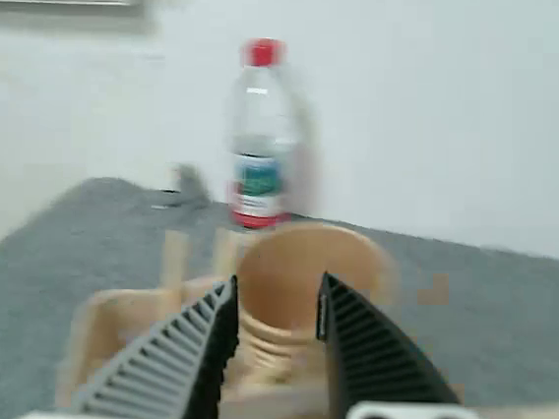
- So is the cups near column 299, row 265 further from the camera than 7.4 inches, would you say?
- Yes
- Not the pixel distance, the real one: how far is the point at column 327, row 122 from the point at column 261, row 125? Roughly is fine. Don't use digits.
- Four inches
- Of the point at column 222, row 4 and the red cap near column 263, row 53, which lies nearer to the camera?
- The red cap near column 263, row 53
